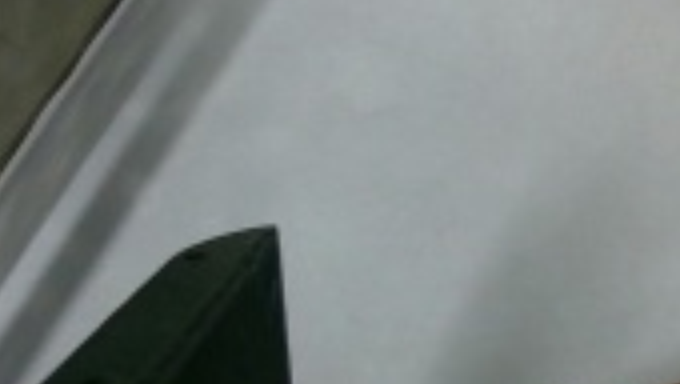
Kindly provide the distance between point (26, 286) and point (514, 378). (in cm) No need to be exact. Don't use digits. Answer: nine centimetres
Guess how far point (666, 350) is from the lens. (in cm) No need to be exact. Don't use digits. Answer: fifteen centimetres
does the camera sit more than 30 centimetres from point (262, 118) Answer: no
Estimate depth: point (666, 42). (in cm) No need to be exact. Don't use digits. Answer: sixteen centimetres
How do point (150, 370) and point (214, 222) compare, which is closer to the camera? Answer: point (150, 370)
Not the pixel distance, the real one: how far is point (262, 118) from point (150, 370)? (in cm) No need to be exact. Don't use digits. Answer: ten centimetres
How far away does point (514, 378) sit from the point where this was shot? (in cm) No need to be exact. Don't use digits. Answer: fifteen centimetres
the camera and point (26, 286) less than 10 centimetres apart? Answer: no
